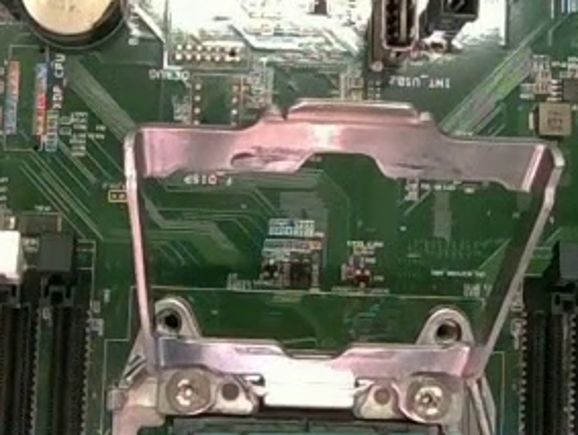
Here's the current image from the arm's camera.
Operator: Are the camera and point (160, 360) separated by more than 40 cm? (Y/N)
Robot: N
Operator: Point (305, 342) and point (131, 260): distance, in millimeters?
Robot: 38 mm
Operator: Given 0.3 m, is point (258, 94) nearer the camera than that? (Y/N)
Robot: Y
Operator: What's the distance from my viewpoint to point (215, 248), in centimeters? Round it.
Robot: 16 cm
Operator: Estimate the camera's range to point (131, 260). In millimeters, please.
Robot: 163 mm
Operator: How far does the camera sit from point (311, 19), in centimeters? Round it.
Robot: 17 cm
